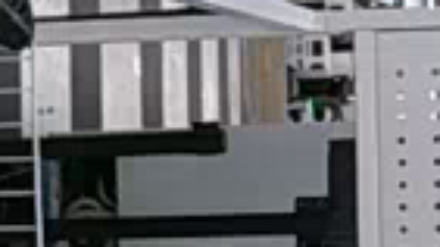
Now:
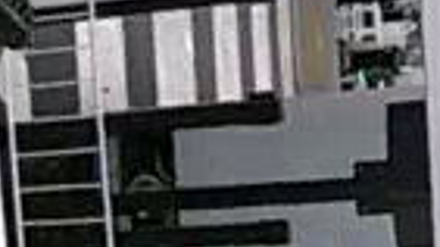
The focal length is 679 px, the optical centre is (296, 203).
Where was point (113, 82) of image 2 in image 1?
[58, 103]
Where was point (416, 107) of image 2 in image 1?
[357, 145]
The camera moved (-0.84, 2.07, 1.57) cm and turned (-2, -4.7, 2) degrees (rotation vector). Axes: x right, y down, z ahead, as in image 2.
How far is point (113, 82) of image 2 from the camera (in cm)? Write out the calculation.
Same point in image 1: (58, 103)
Lens distortion: small
Corrected for the turn = (58, 103) rotated by (2, 4.7, -2) degrees = (114, 89)
Disparity in y = 89 − 82 = 7 px, too small to triangulate
Depth by eye ≈ 238.8 cm
